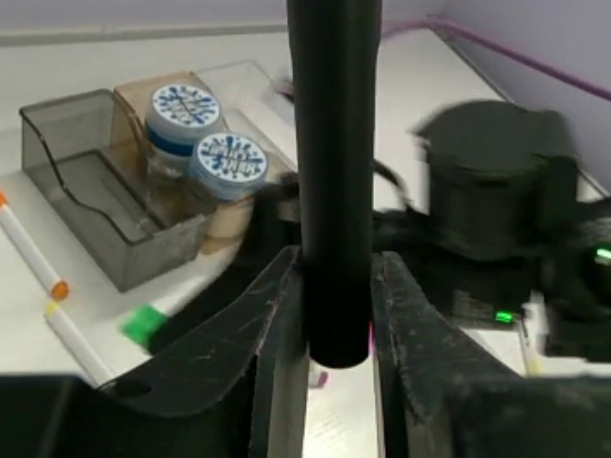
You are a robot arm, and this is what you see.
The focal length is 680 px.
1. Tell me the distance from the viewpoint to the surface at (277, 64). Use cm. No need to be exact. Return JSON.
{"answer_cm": 81}
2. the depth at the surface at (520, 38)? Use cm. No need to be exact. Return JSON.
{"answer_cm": 96}
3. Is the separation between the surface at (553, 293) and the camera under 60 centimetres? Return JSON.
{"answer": true}
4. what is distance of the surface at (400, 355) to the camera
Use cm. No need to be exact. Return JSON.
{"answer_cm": 9}
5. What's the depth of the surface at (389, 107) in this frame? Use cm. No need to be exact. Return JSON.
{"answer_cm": 83}
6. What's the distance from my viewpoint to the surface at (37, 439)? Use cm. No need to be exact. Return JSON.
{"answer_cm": 4}
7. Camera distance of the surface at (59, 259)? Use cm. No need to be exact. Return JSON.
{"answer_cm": 54}
